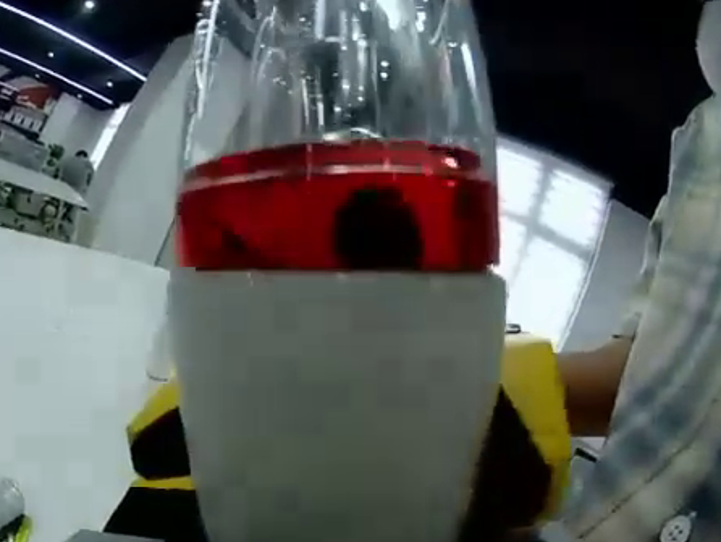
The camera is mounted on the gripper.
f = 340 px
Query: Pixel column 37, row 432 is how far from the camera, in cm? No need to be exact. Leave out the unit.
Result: 21
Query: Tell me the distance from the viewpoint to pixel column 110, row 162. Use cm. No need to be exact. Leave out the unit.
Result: 225
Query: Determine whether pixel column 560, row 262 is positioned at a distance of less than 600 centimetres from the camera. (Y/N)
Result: Y
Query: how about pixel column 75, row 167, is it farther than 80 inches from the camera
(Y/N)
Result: Y
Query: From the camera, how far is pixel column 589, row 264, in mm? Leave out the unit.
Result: 2353
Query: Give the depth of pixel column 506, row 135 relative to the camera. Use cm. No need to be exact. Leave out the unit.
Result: 276
